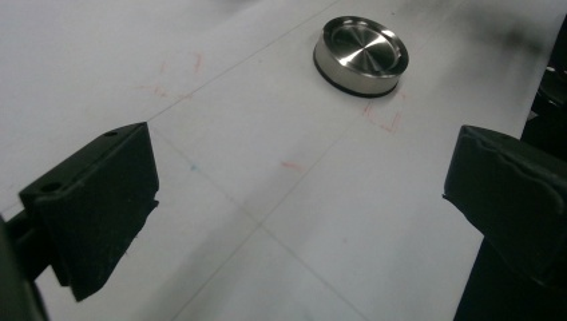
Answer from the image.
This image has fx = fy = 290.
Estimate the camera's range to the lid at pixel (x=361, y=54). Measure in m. approx. 0.225 metres
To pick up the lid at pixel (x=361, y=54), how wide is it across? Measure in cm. approx. 6.7 centimetres
